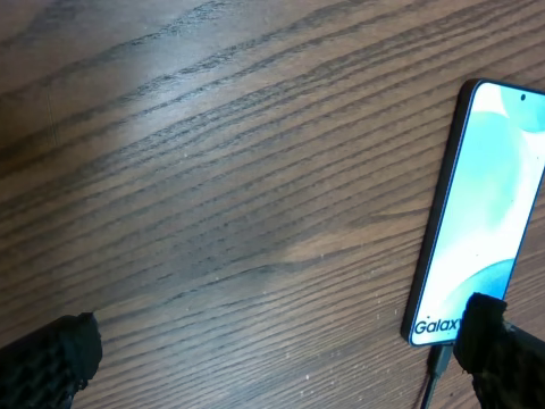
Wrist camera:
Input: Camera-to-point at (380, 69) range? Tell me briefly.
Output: Depth: 173mm.
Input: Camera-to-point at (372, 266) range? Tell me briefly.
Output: Depth: 204mm.
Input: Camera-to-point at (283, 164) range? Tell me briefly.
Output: Depth: 166mm.
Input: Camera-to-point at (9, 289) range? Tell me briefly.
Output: Depth: 137mm.
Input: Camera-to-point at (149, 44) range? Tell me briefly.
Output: Depth: 133mm.
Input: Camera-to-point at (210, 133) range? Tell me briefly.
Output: Depth: 150mm.
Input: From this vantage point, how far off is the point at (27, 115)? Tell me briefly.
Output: It's 124mm away.
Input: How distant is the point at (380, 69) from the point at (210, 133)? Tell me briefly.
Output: Just about 86mm.
